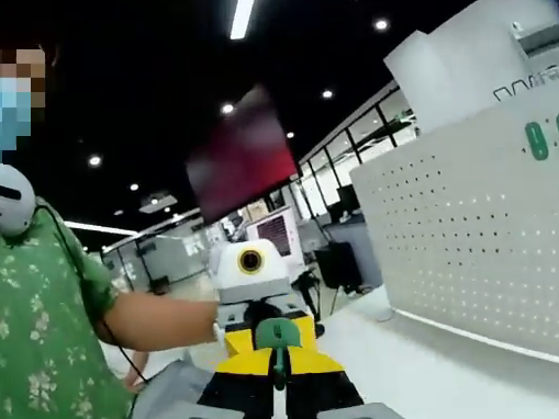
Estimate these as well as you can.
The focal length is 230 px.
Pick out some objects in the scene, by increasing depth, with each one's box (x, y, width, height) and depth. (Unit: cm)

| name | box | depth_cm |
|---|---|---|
| red display screen | [187, 86, 110, 137] | 75.1 |
| computer monitor | [337, 184, 23, 30] | 283.2 |
| computer monitor | [327, 202, 18, 22] | 295.2 |

